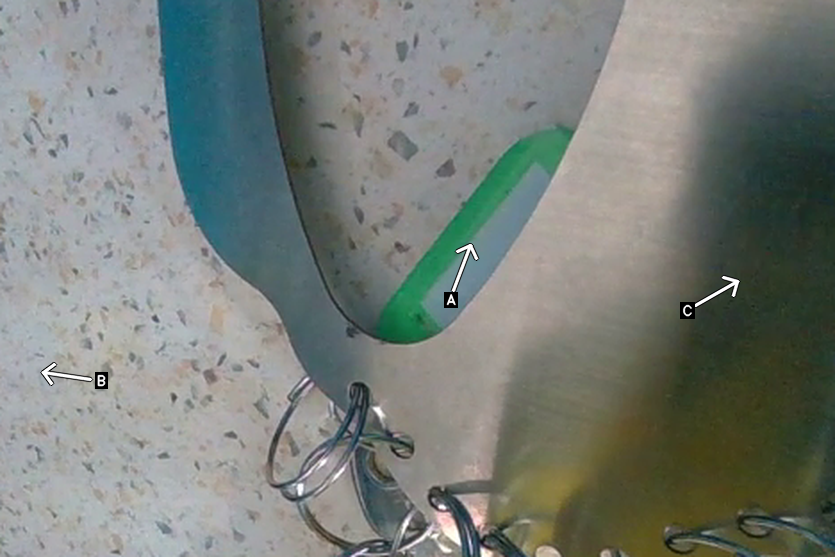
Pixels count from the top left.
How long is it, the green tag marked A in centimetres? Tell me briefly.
It's 4.0 centimetres long.
